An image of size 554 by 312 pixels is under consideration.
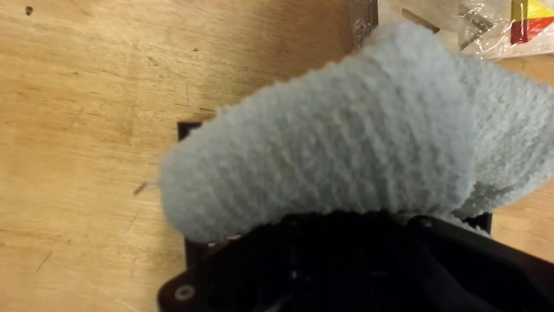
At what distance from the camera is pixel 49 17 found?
0.705 ft

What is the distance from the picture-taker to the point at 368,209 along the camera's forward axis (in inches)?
4.45

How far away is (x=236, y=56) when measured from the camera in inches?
9.45

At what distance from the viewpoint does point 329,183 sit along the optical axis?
0.104 m

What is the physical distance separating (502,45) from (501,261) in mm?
235

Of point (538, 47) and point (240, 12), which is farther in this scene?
point (538, 47)

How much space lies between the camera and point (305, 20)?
0.245 meters

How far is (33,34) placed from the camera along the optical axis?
21.5 cm

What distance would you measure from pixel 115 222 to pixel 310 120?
20.6cm

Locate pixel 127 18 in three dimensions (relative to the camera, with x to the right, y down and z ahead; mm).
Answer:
(-106, -98, 223)

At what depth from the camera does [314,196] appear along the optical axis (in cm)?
10.7

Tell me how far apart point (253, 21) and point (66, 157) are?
0.169 m

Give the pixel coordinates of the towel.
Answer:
[328, 143]

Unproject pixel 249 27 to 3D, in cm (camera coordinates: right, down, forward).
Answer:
(-2.2, -9.8, 23.8)

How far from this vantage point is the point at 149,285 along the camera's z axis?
25.4 cm

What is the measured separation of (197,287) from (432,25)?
0.256 m

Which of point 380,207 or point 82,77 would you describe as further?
point 82,77

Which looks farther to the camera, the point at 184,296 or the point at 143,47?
the point at 143,47
